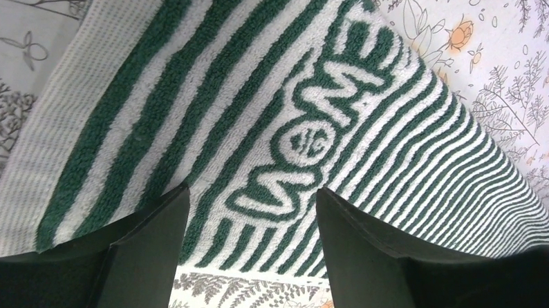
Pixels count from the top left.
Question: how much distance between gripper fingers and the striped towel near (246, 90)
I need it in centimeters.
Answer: Around 5.0 cm to the striped towel near (246, 90).

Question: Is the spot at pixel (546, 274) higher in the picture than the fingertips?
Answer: No.

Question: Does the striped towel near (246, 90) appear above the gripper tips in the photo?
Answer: Yes.

